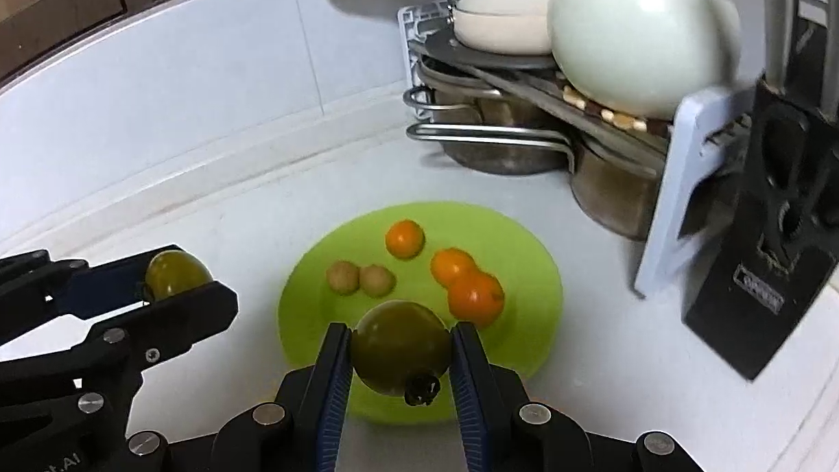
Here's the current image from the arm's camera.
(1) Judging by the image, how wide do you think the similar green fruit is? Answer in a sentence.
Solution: The breadth of the similar green fruit is about 2.8 cm.
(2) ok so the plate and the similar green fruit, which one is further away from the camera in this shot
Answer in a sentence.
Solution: Checking the plate against the similar green fruit, the farther from the camera turns out to be the plate.
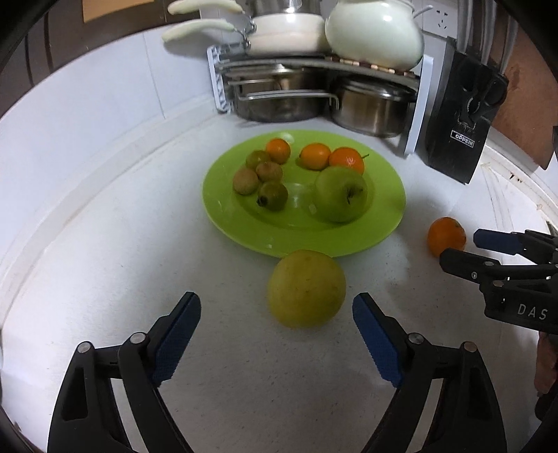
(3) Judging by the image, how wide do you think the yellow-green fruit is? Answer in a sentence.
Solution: The breadth of the yellow-green fruit is about 4.9 cm.
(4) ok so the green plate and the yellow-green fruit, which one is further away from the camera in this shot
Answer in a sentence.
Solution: Checking the green plate against the yellow-green fruit, the farther from the camera turns out to be the green plate.
